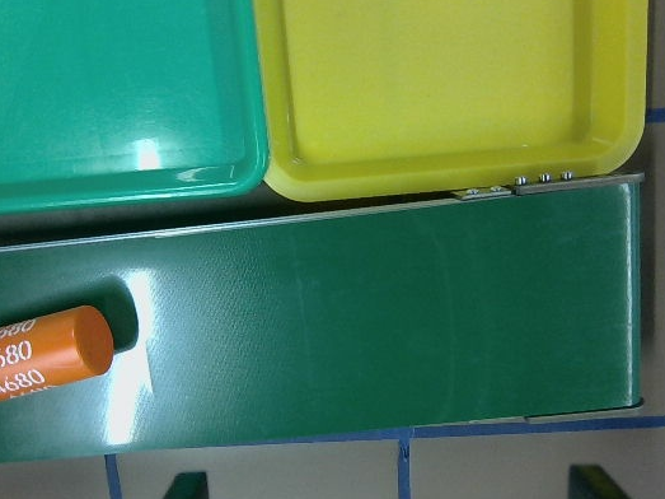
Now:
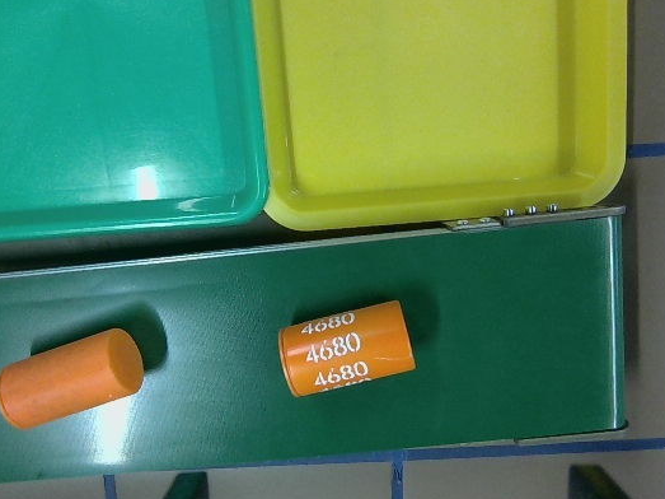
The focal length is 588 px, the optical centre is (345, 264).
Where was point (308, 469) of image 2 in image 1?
[312, 447]
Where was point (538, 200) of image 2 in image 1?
[552, 168]
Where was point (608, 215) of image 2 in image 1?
[625, 183]
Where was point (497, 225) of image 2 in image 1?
[509, 194]
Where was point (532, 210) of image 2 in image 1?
[545, 178]
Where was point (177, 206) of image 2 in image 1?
[175, 177]
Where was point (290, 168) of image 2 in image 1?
[291, 136]
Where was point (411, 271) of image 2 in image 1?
[417, 243]
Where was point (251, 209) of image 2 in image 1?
[250, 179]
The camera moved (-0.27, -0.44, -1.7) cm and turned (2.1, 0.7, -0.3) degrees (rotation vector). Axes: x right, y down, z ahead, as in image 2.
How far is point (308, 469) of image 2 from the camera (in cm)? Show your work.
In image 1: (312, 447)
Lens distortion: small
Without the rotation = (312, 447) rotated by (-2.1, -0.7, 0.3) degrees = (303, 471)
Parallax in x = 303 − 308 = -5 px, too small to triangulate
Depth ≈ 49.2 cm
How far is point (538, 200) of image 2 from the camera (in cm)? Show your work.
In image 1: (552, 168)
Lens distortion: small
Without the rotation = (552, 168) rotated by (-2.1, -0.7, 0.3) degrees = (543, 191)
Parallax in y = 191 − 200 = -9 px, too small to triangulate
Depth ≈ 42.6 cm
